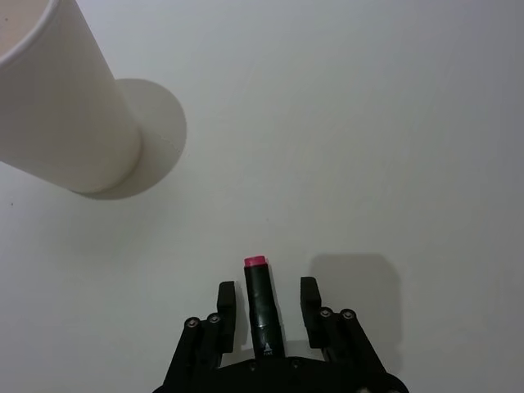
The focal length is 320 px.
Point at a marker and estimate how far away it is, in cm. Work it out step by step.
Position in the image: (266, 333)
Endpoints: (250, 309), (275, 305)
Apparent span = √((275 − 250)² + (309 − 305)²) = 25 px
Real span ≈ 1.4 cm
Distance = focal length × real span / apparent span = 320 × 1.4 / 25 = 17.9 cm
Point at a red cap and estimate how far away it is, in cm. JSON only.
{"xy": [254, 261], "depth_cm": 18.7}
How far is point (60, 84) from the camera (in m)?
0.13
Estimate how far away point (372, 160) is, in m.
0.22
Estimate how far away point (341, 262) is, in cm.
19.7
